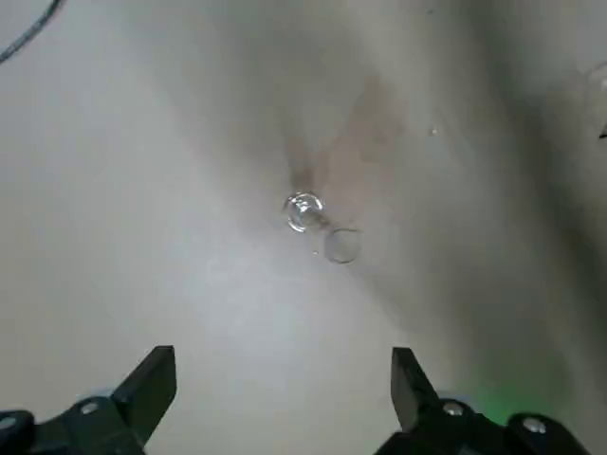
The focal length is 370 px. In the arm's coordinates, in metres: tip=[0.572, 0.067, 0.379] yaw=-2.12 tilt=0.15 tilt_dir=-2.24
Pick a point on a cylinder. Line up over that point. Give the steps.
Cylinder: pixel (303, 211)
Where the gripper would land: (264, 230)
Gap right in the image ≈ 0.057 m
Gap up in the image ≈ 0.026 m
Image right, in the arm's axes = (cos(yaw), sin(yaw)) = (cos(-2.12), sin(-2.12)) = (-0.522, -0.853)
Image up, in the arm's axes = (-sin(yaw), cos(yaw)) = (0.853, -0.522)
Move = gap right × image right + gap up × image up = 0.057 × (-0.522, -0.853) + 0.026 × (0.853, -0.522) = (-0.008, -0.062) m
New position = tip + move = (0.572, 0.067) + (-0.008, -0.062) = (0.564, 0.005) m
Distance to move = √((-0.008)² + (-0.062)²) = 0.063 m
Lined up to begin with (within 0.02 m)? 0.063 ≥ 0.02, so no
